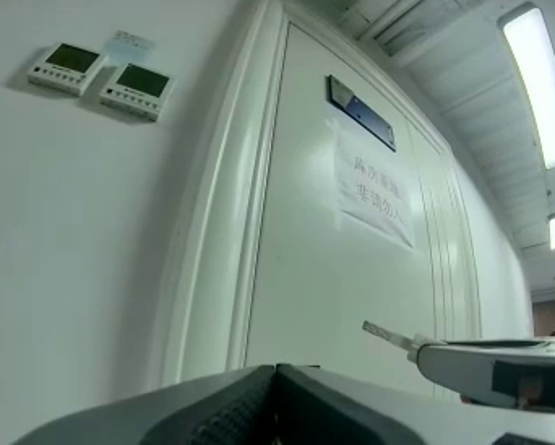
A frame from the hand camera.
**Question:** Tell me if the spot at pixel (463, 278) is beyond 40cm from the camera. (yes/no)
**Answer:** yes

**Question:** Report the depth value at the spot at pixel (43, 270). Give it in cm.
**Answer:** about 18.3cm

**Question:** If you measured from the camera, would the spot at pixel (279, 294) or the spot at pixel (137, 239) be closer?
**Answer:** the spot at pixel (137, 239)

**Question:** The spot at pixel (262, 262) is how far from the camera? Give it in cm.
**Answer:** about 33.6cm

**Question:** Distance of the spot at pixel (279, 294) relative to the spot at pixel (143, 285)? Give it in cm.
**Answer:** about 18.2cm

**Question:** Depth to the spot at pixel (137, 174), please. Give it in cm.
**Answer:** about 27.0cm

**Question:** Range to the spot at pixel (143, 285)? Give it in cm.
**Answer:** about 23.7cm

